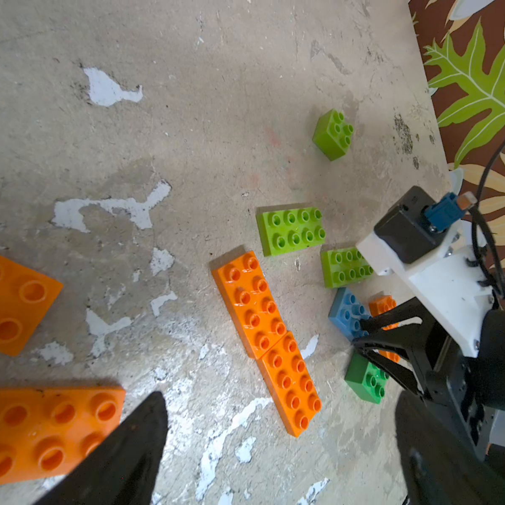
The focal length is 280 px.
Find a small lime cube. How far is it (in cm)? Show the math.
Pixel: (333, 134)
Edges: (319, 117), (347, 151)
Span in the image = √((347 - 319)² + (151 - 117)²) = 44 px
Physical span ≈ 4.2 cm
Distance from the camera = focal length · physical span / span in the image = 280 · 4.2 / 44 = 26.7 cm
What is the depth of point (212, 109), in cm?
20.9
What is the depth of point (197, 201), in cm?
19.0
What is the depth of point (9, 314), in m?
0.117
